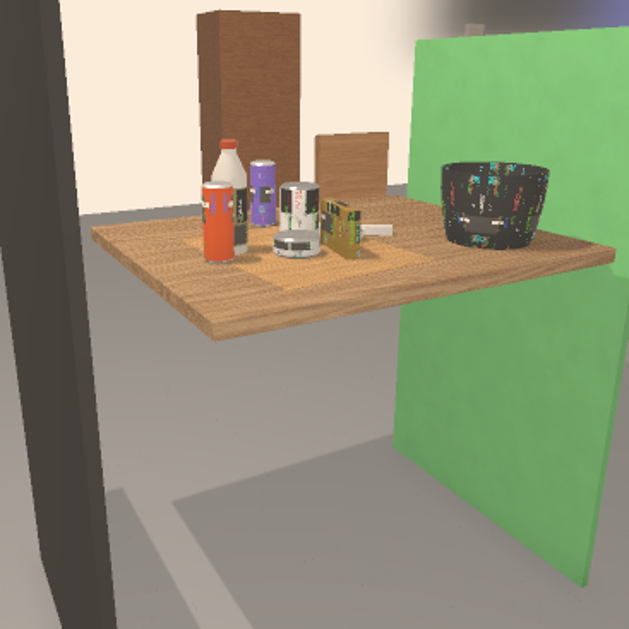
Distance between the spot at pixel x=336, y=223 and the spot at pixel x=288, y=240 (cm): 9.7 cm
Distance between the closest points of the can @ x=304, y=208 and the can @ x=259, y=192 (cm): 10.2 cm
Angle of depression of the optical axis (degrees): 20°
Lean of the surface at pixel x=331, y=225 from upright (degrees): 0°
